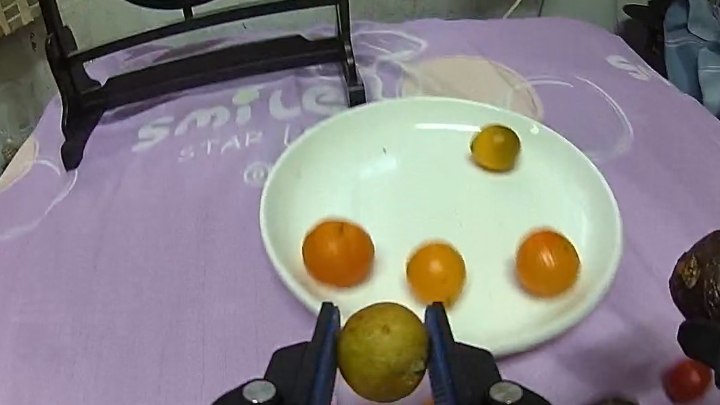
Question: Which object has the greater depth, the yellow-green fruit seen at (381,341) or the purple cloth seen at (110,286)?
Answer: The purple cloth.

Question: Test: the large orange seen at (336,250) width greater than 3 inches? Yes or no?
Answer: No.

